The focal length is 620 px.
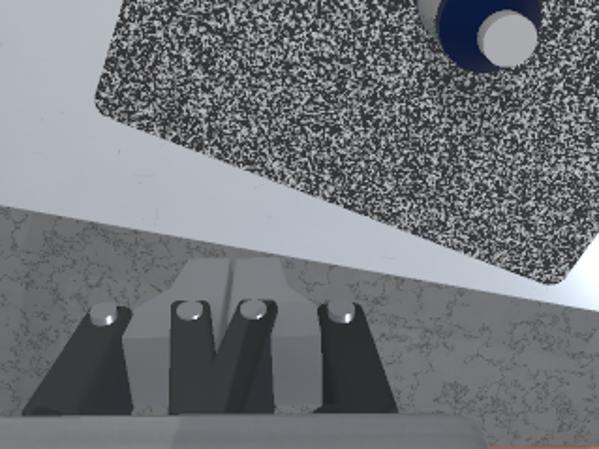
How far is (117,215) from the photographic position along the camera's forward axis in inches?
22.35

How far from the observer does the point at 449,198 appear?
553 millimetres

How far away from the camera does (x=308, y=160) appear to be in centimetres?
53.6

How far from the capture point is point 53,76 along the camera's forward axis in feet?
1.64

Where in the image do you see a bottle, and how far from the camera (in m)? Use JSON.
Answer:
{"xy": [477, 14], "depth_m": 0.355}

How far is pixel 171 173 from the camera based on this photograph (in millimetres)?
545

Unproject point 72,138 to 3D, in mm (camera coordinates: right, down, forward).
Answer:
(-199, -78, 528)

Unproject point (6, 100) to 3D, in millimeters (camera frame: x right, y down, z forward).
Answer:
(-251, -108, 511)

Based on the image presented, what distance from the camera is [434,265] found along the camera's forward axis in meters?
0.59

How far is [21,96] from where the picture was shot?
50.9cm

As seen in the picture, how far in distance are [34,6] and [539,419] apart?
6.451 ft

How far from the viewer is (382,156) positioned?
533mm
